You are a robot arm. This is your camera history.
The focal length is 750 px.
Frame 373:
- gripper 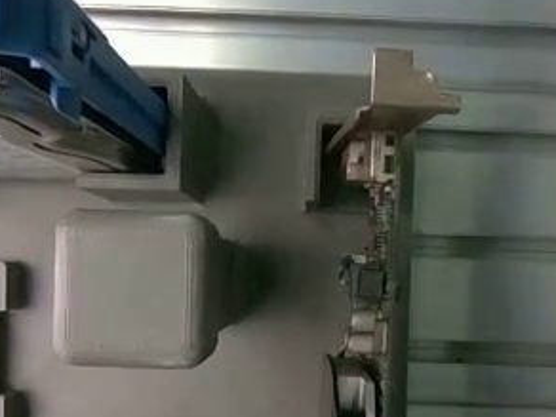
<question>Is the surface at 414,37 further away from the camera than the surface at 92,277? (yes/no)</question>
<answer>yes</answer>
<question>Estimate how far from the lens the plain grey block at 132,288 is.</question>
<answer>13.7 centimetres</answer>
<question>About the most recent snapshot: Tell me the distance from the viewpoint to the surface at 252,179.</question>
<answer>28.0 centimetres</answer>
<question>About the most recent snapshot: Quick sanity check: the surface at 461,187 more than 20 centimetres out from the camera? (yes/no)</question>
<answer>yes</answer>
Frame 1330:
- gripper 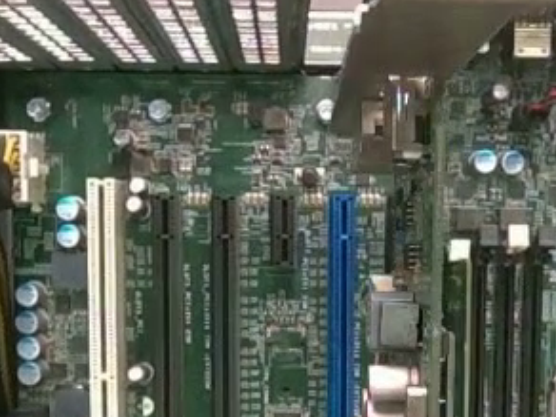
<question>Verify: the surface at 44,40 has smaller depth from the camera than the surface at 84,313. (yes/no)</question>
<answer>yes</answer>
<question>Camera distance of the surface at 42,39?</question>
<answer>22.8 centimetres</answer>
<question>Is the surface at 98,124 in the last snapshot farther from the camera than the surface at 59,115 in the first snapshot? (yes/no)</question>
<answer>yes</answer>
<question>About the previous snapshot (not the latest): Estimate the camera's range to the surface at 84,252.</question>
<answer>13.8 centimetres</answer>
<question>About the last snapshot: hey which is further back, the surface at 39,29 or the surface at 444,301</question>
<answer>the surface at 444,301</answer>
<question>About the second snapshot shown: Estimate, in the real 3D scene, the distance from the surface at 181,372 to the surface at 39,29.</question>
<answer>12.1 centimetres</answer>
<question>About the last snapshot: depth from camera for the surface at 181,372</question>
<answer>26.4 centimetres</answer>
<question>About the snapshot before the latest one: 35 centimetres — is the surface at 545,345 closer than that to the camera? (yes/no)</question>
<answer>yes</answer>
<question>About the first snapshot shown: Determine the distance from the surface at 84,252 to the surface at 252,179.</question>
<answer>14.6 centimetres</answer>
